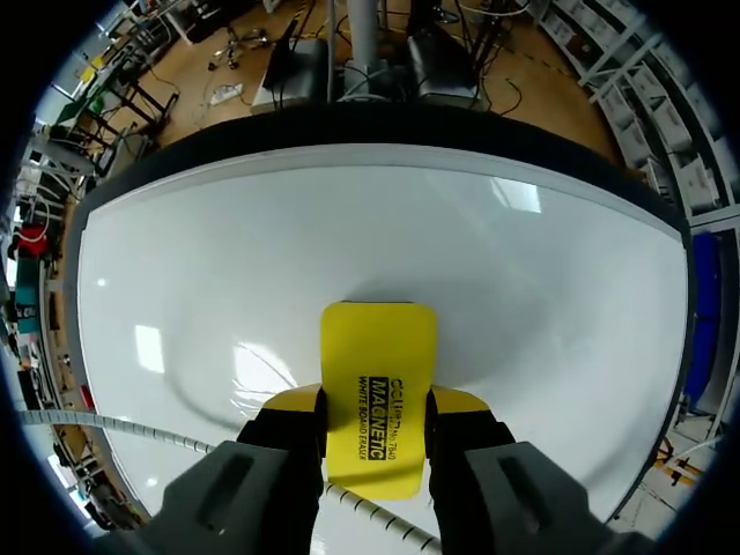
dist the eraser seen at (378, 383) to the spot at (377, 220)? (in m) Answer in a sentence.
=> The spot at (377, 220) lies at a distance from the eraser seen at (378, 383) of about 0.083 m.
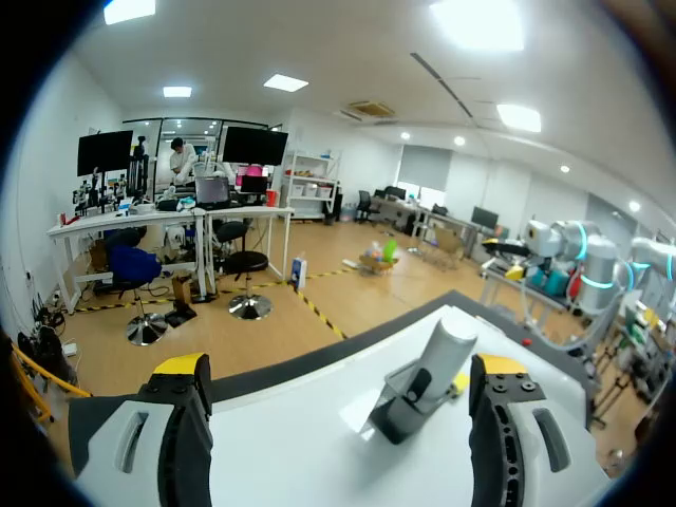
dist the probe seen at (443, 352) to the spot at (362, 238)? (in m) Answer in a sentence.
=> The spot at (362, 238) lies at a distance from the probe seen at (443, 352) of about 4.205 m.
